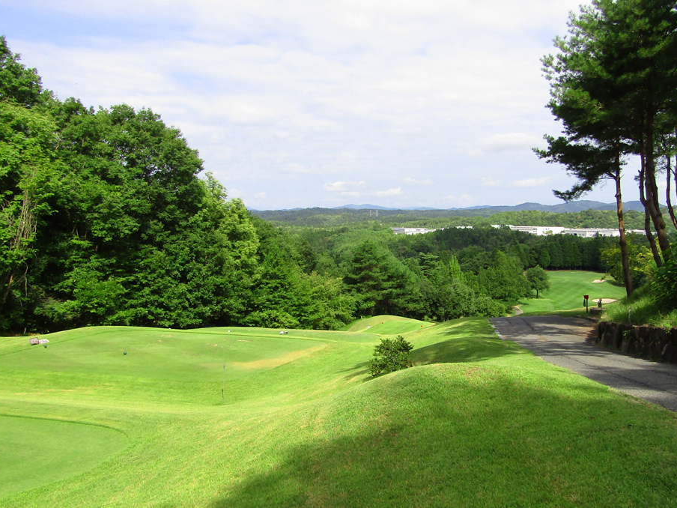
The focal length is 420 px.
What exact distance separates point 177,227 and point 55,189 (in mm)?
10446

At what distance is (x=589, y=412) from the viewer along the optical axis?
6.19 meters

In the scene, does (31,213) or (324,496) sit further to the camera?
(31,213)

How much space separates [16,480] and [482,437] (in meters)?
8.43

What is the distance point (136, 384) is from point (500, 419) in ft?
45.5

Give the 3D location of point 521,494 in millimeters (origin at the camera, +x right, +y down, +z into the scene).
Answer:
(2136, 2810, 4843)

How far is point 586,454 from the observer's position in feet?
17.1

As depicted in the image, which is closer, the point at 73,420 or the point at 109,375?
the point at 73,420

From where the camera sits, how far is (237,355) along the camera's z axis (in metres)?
20.9

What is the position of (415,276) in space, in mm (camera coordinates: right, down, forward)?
(13424, 3885, 72624)

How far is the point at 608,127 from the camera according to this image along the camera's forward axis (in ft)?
57.8

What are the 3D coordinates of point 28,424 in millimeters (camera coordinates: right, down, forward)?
(-7808, 4288, 10444)

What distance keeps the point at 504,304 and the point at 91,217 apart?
6610cm

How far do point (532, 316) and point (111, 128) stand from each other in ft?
109

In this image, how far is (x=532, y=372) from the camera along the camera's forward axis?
27.2 ft

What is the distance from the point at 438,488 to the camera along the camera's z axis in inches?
209

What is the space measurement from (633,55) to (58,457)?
20531mm

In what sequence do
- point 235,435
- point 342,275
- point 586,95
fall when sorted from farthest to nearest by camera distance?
point 342,275
point 586,95
point 235,435

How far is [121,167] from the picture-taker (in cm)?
3263

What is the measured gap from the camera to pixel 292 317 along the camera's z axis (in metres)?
44.5

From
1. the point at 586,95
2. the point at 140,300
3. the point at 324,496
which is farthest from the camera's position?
the point at 140,300

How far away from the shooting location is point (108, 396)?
14428 millimetres

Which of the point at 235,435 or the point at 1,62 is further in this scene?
the point at 1,62
